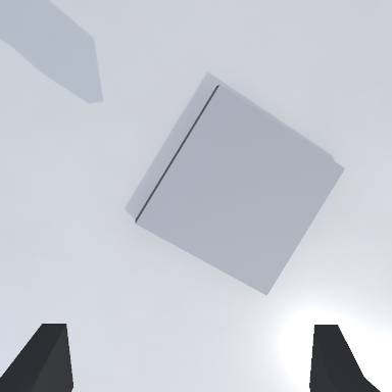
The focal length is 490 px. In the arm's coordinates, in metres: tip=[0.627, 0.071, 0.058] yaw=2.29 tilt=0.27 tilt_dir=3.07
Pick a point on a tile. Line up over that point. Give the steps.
Tile: pixel (240, 192)
Where the gripper would land: (164, 252)
Error right in the image ≈ 0.038 m
Error up in the image ≈ 0.033 m
Image right, in the arm's axes = (cos(yaw), sin(yaw)) = (cos(2.29), sin(2.29)) = (-0.659, 0.752)
Image up, in the arm's axes = (-sin(yaw), cos(yaw)) = (-0.752, -0.659)
Move = error right · image right + error up · image up = 0.038 · (-0.659, 0.752) + 0.033 · (-0.752, -0.659) = (-0.050, 0.007) m
Target = tip + move = (0.627, 0.071) + (-0.050, 0.007) = (0.577, 0.078) m
Distance to move = √((-0.050)² + 0.007²) = 0.050 m
Lined up before moving (within 0.02 m)? 0.050 ≥ 0.02, so no
